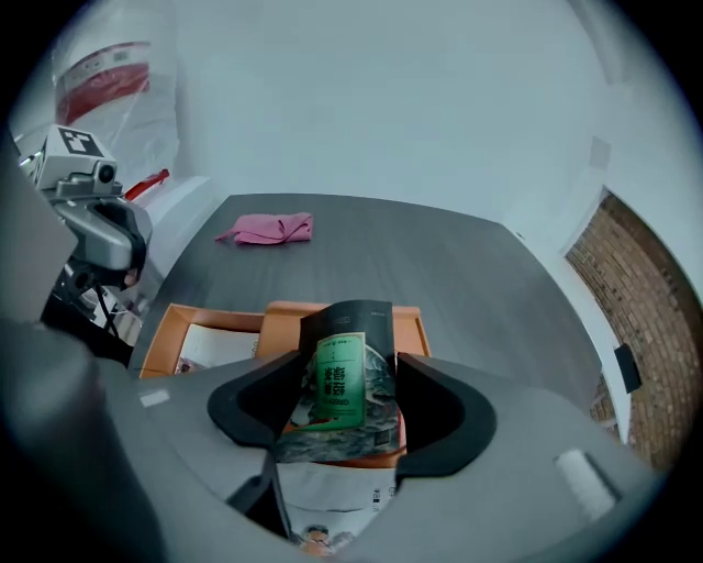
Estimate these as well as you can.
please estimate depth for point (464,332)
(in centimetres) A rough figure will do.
22 cm
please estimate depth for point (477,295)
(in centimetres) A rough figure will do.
27 cm
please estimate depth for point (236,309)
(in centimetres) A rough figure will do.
20 cm
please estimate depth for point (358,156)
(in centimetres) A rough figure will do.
42 cm
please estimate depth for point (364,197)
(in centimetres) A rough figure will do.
50 cm
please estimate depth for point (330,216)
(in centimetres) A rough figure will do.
39 cm
